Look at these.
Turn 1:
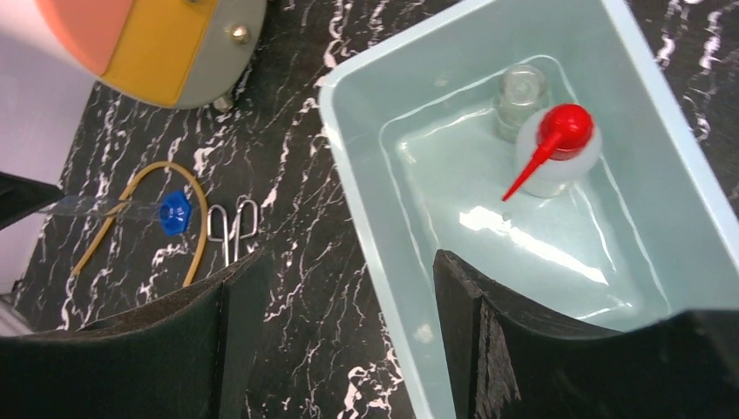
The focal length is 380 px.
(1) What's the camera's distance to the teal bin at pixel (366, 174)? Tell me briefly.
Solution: That's 31.1 cm.
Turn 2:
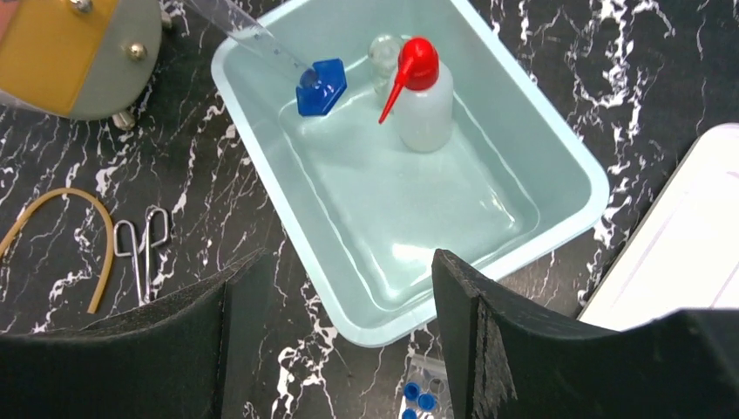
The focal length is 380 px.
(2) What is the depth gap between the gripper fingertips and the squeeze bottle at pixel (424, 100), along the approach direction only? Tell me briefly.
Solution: The squeeze bottle at pixel (424, 100) is 20.2 cm ahead.
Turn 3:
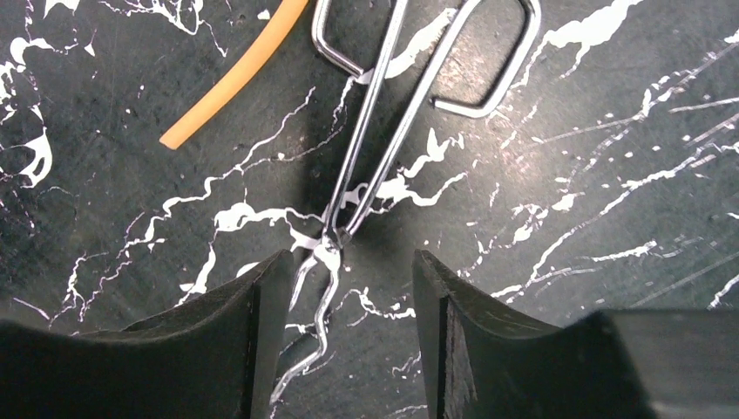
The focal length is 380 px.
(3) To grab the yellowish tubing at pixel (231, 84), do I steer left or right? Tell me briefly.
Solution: I'm going with left.
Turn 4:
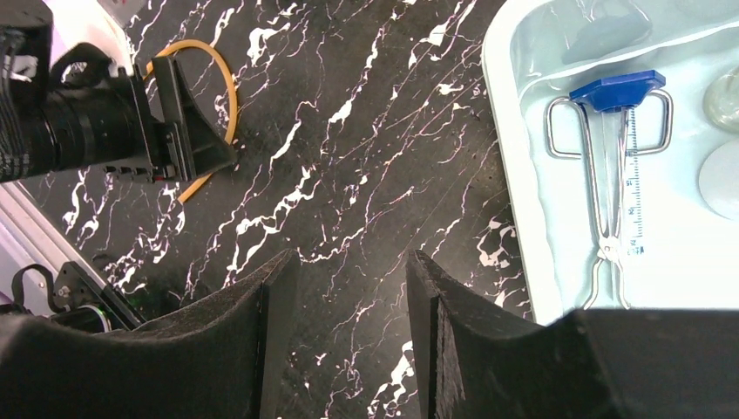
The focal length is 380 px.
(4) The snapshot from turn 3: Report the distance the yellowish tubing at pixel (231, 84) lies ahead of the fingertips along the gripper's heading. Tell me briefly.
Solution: 4.9 cm.
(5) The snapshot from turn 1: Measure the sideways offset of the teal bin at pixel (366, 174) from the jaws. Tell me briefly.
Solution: About 0.7 cm right.
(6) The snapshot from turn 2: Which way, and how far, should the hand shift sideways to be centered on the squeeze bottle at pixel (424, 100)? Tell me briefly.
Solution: About 5.8 cm right, I think.
